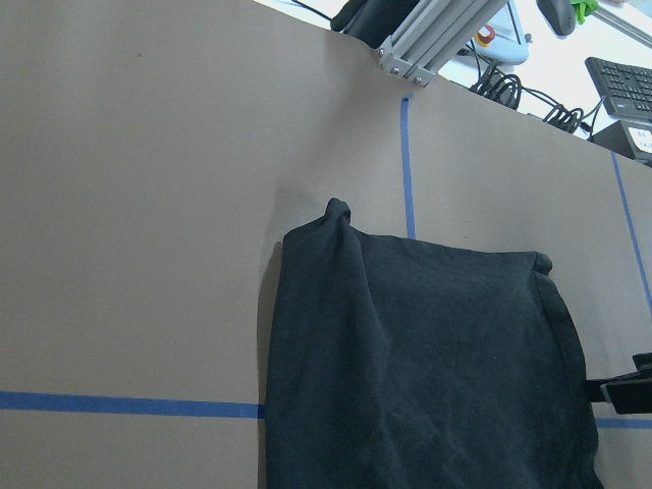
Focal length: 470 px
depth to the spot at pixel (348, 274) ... 390 mm
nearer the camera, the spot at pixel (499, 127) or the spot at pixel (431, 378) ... the spot at pixel (431, 378)
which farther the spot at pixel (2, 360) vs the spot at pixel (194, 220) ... the spot at pixel (194, 220)
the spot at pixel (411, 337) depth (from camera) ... 424 mm
